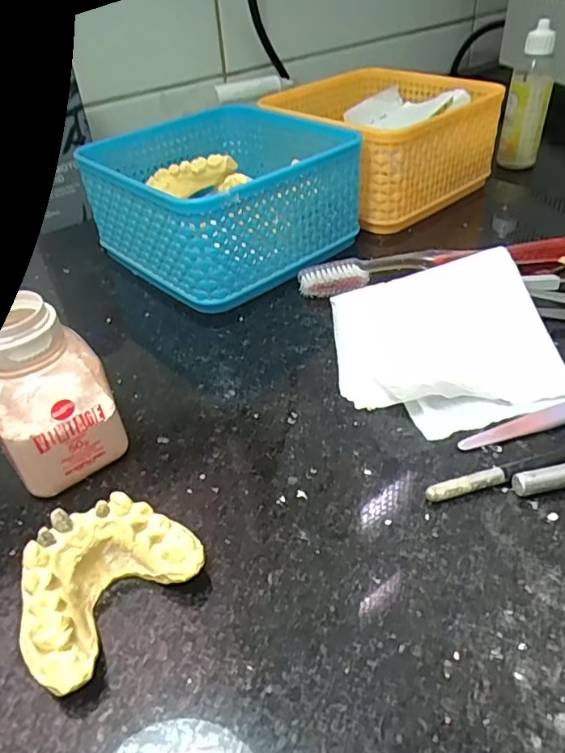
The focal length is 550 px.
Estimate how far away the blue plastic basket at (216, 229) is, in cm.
33.9
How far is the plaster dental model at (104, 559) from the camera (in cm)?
16.7
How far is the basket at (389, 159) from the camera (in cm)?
39.8
